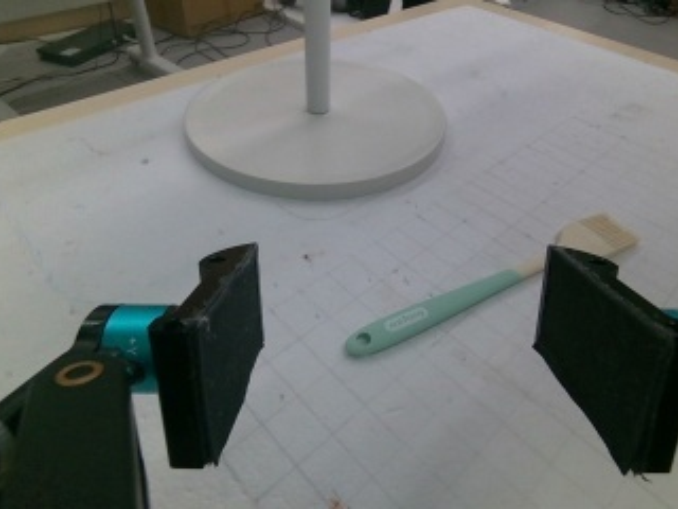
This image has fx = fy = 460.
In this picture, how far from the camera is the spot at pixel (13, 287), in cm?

roughly 25cm

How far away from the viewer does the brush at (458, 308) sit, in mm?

roughly 239mm

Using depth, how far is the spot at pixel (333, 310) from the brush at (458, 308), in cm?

roughly 7cm

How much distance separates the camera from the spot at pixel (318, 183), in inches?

roughly 12in

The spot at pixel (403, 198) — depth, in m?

roughly 0.31m

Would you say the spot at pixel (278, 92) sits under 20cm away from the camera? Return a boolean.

false

